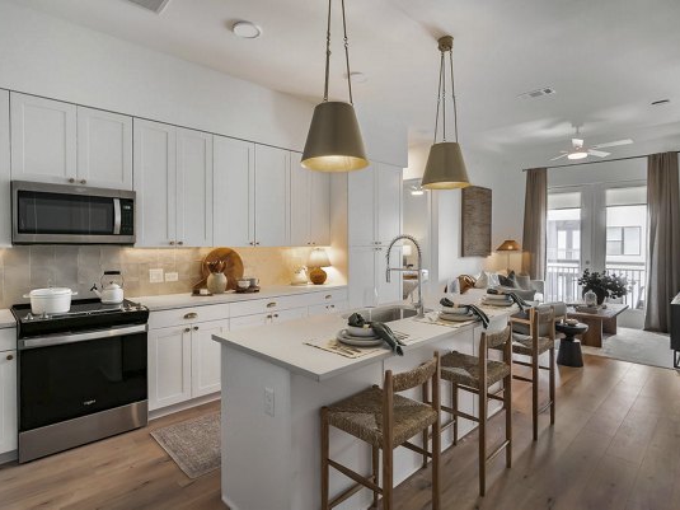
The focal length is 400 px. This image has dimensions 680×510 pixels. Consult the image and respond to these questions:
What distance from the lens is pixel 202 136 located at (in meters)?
3.66

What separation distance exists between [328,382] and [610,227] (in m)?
6.75

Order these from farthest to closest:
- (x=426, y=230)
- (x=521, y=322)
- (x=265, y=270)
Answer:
(x=426, y=230)
(x=265, y=270)
(x=521, y=322)

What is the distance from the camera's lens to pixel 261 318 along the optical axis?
376 centimetres

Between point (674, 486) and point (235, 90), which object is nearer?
point (674, 486)

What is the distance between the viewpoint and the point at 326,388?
191 centimetres

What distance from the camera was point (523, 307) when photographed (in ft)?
9.51

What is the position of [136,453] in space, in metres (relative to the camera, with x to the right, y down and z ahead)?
(-1.35, 1.31, 2.69)

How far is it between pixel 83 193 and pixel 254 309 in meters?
1.62

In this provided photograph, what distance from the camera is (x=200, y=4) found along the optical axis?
2.72 metres

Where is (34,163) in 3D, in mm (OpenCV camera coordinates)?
(-2118, -636, 2832)

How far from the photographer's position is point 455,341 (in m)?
2.75

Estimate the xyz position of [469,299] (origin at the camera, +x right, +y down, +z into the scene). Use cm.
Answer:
(110, 38, 339)

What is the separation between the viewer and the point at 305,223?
178 inches

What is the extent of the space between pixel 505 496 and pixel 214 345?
2.41 metres

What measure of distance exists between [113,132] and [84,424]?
2.13 m

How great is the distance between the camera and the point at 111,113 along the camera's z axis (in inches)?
124

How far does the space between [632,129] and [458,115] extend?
3020 millimetres

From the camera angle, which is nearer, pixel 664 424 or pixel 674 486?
pixel 674 486

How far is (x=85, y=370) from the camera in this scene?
2.77 meters

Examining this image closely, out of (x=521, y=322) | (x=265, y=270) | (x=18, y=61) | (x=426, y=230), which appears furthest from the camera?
(x=426, y=230)

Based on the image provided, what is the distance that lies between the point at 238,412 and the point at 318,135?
4.63 ft
